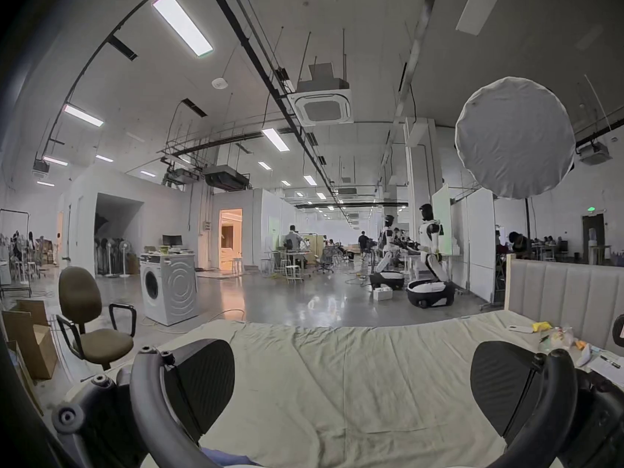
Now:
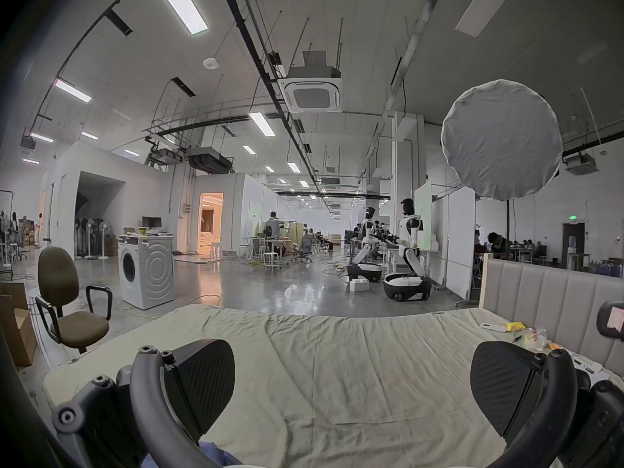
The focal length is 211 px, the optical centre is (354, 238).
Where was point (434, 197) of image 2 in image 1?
[452, 201]
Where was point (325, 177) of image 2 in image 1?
[341, 188]
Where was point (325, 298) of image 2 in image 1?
[348, 308]
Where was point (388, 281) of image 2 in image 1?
[412, 288]
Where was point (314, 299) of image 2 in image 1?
[337, 309]
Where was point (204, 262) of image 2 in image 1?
[227, 277]
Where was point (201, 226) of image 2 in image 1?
[221, 243]
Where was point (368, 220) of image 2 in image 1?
[388, 227]
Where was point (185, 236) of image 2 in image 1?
[206, 253]
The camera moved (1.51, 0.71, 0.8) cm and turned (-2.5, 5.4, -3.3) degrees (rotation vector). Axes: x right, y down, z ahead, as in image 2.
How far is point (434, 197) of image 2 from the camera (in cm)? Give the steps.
Match in image 1: (452, 201)
Lens distortion: too large to triangulate
Depth by eye ≈ 450.3 cm
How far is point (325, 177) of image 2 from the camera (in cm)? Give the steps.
Match in image 1: (341, 188)
Lens distortion: small
Without the rotation = (341, 188) rotated by (2.5, -5.4, 3.3) degrees = (324, 176)
Shift in x = 324 − 325 = -1 px, too small to triangulate
Depth by eye ≈ 804.0 cm
